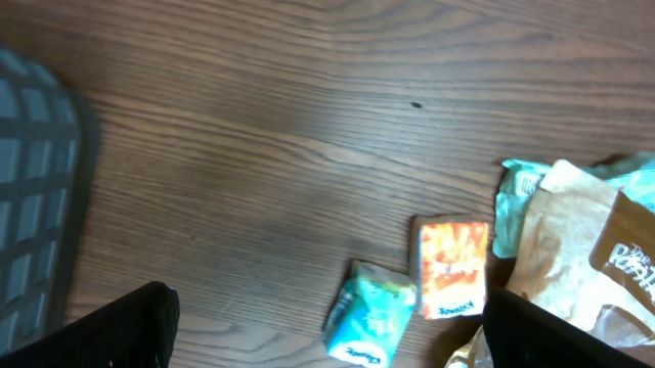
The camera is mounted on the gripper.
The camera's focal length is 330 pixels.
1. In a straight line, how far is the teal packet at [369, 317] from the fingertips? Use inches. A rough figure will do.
The teal packet at [369, 317] is 6 inches away.
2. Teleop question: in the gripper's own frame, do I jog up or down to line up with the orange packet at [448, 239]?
Go down.
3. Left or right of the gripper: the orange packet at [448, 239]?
Looks like right.
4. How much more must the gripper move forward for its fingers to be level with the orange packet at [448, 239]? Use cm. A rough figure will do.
13 centimeters forward.
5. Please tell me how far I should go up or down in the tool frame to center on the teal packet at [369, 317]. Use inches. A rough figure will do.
Shift 5 inches down.
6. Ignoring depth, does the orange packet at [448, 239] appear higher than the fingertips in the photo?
Yes.
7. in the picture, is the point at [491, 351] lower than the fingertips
Yes.
